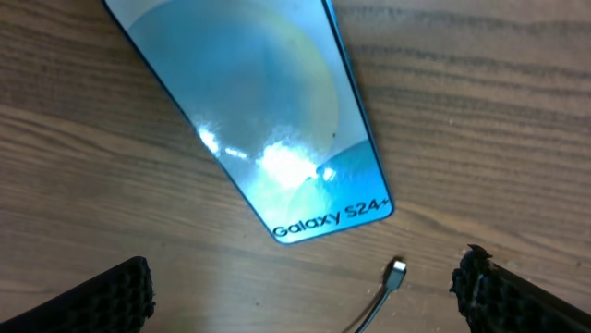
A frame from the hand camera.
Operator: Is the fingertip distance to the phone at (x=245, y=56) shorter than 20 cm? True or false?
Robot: true
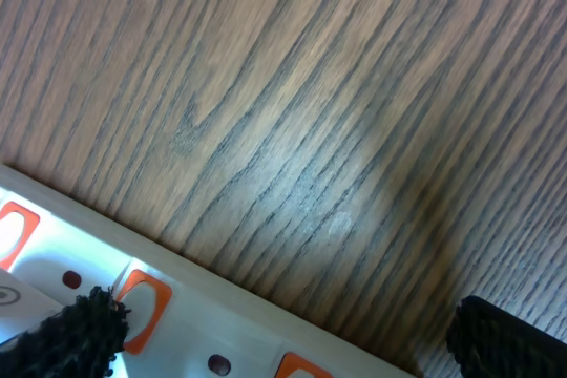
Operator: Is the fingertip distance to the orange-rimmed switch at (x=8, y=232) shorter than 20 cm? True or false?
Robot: true
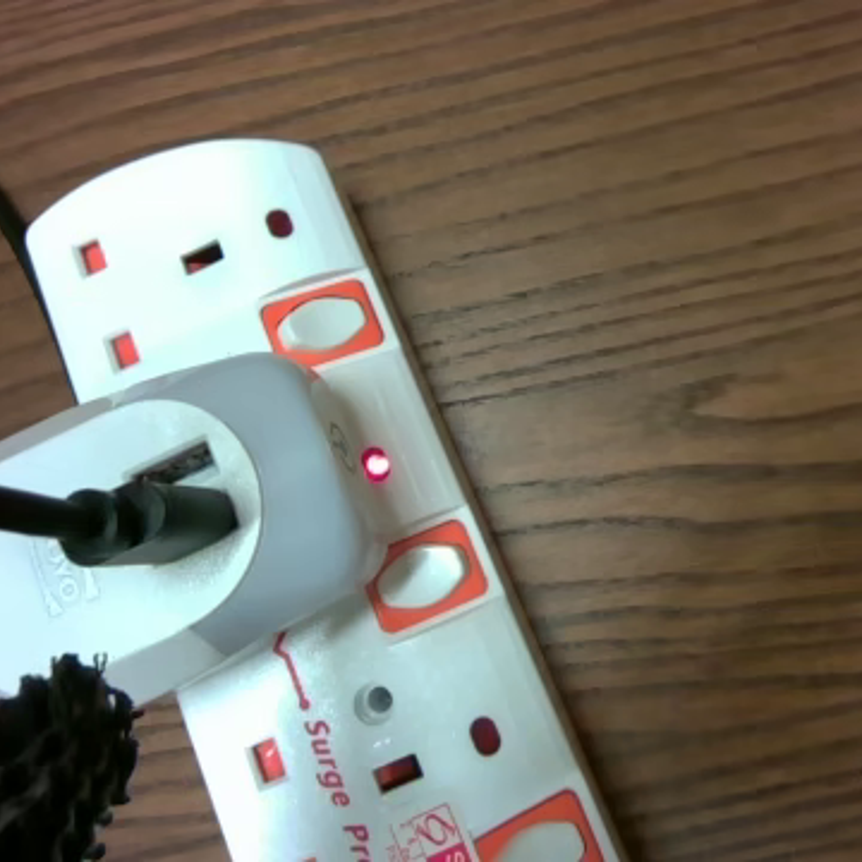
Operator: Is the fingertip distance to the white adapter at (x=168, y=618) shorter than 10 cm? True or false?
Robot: true
